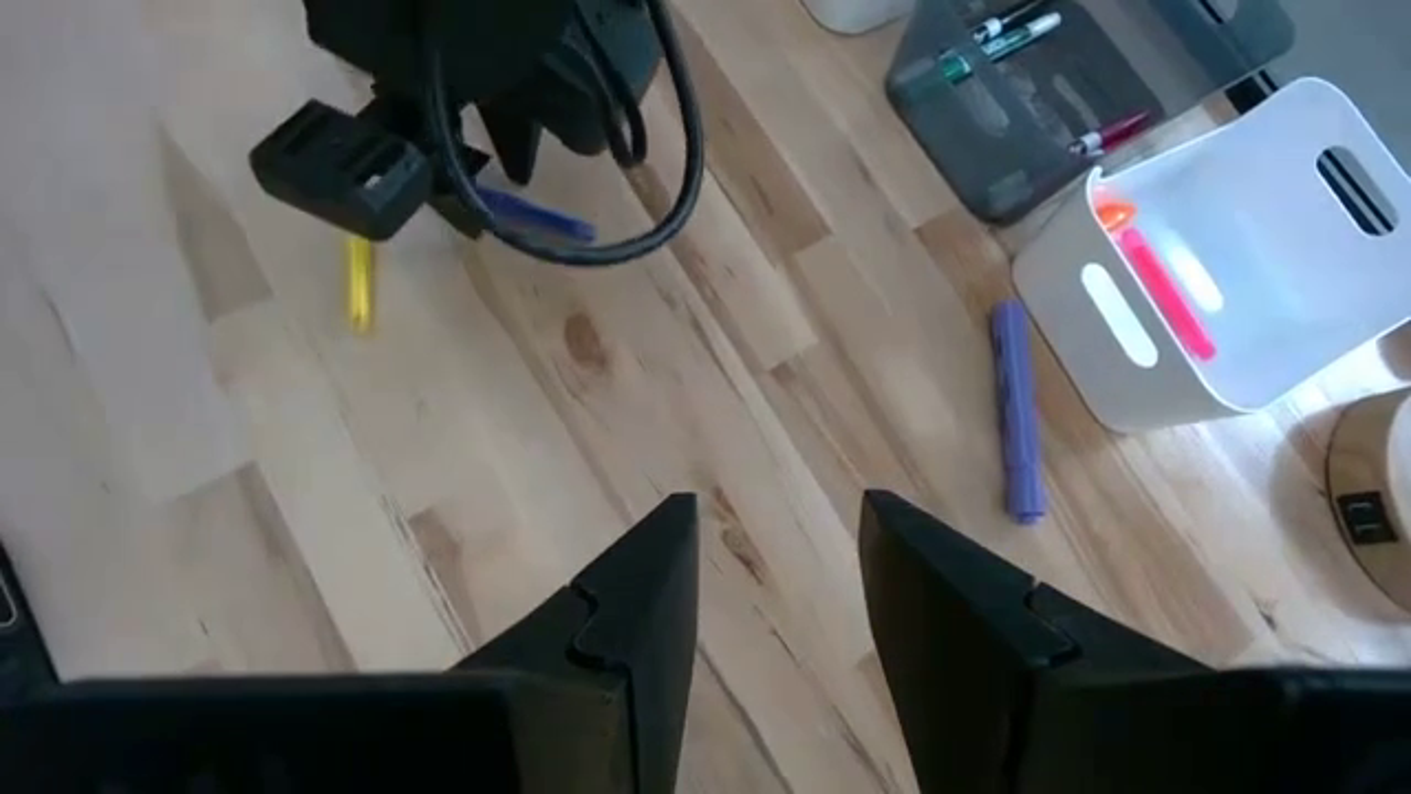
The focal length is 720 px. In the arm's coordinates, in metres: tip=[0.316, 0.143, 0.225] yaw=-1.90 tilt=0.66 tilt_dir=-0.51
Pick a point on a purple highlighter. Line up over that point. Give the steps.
Purple highlighter: at (1006, 320)
Spot straight below the gripper: (669, 580)
Gap right in the image: about 0.183 m
Gap up in the image: about 0.141 m
Image right, in the arm's axes = (cos(yaw), sin(yaw)) = (cos(-1.90), sin(-1.90)) = (-0.323, -0.946)
Image up, in the arm's axes = (-sin(yaw), cos(yaw)) = (0.946, -0.323)
Move = gap right * image right + gap up * image up = 0.183 * (-0.323, -0.946) + 0.141 * (0.946, -0.323) = (0.074, -0.219) m
New position = tip + move = (0.316, 0.143) + (0.074, -0.219) = (0.390, -0.076) m
Distance to move = sqrt(0.074^2 + (-0.219)^2) = 0.231 m
Already lined up (within 0.02 m)? 0.231 >= 0.02, so no
